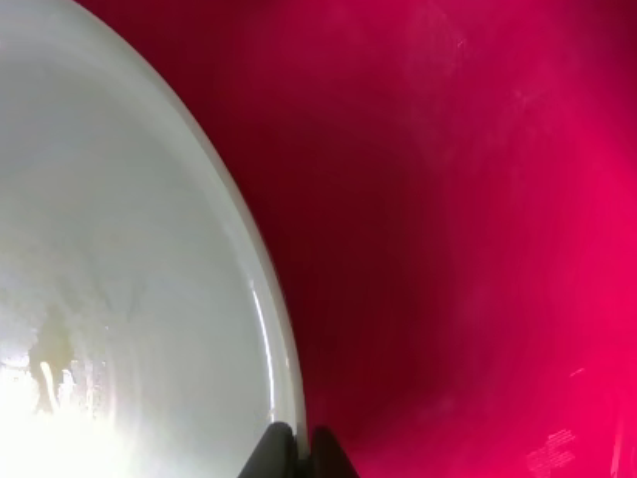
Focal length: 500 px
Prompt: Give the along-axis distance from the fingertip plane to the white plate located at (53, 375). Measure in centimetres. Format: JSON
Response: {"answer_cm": 3.4}

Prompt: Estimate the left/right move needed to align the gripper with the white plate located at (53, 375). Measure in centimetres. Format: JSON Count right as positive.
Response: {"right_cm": -6.4}

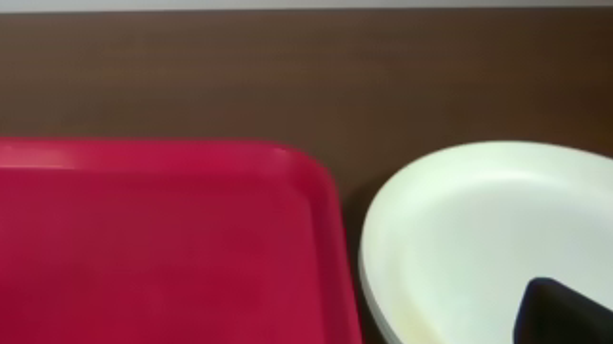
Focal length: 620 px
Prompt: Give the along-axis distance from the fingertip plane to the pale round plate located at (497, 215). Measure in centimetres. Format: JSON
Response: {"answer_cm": 20.7}

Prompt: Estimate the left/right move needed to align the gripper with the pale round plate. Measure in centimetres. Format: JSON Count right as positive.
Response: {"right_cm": 15.2}

